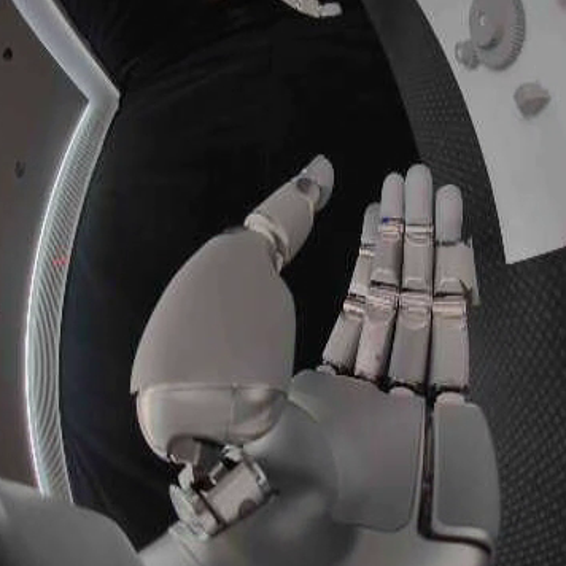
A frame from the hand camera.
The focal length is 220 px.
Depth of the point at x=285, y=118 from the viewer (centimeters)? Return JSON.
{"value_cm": 77.3}

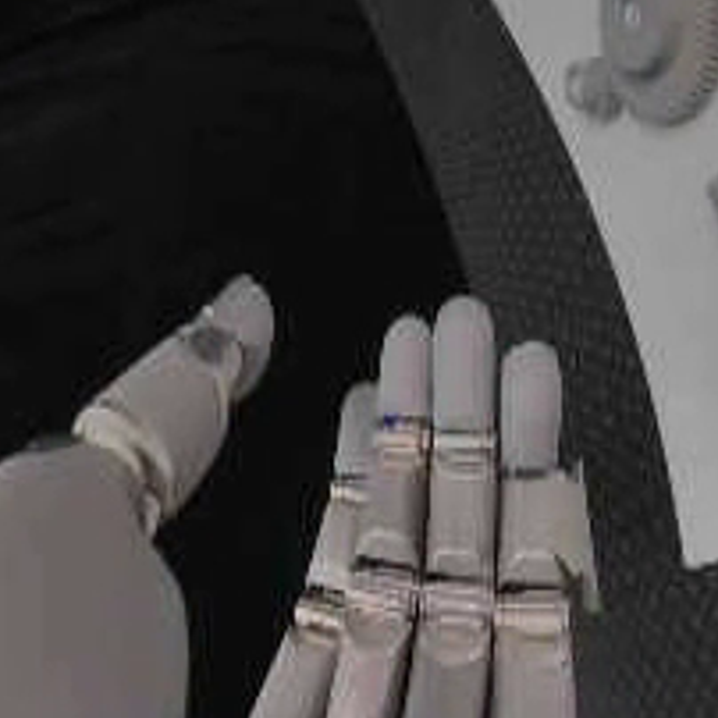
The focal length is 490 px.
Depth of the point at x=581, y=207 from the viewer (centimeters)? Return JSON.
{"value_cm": 23.4}

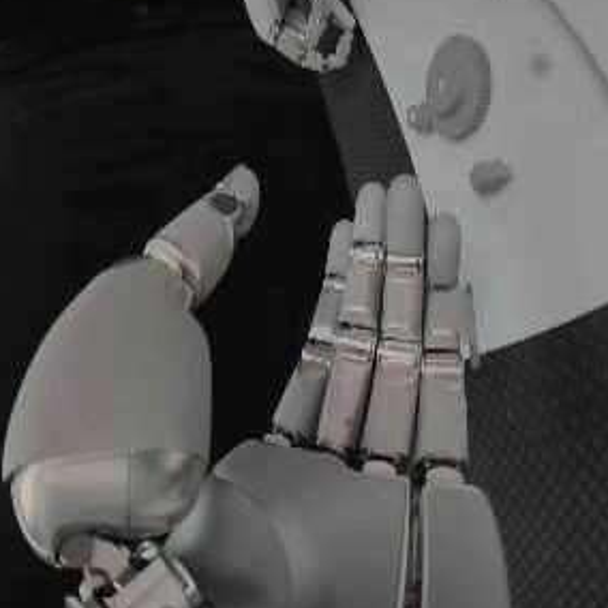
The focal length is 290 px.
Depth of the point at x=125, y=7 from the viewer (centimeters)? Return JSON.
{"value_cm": 100.4}

